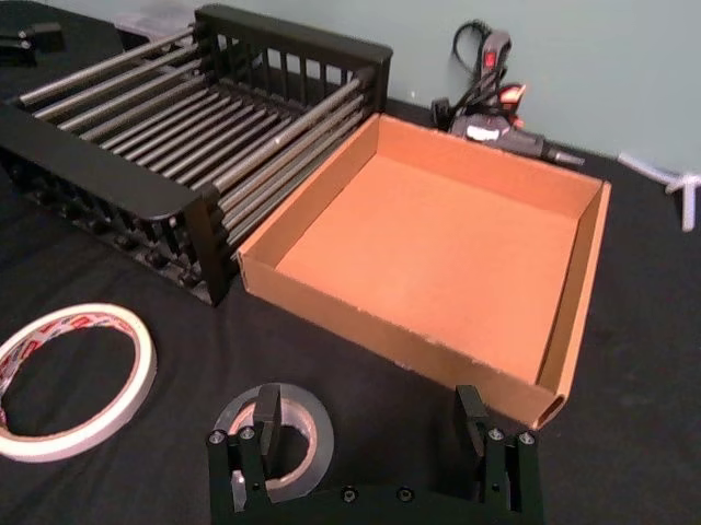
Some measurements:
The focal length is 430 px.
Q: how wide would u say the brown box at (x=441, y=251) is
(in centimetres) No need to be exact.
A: 20 centimetres
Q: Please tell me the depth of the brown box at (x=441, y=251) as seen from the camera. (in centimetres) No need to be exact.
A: 33 centimetres
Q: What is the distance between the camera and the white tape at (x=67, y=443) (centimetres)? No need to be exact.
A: 21 centimetres
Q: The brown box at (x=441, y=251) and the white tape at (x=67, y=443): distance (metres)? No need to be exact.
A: 0.26 metres
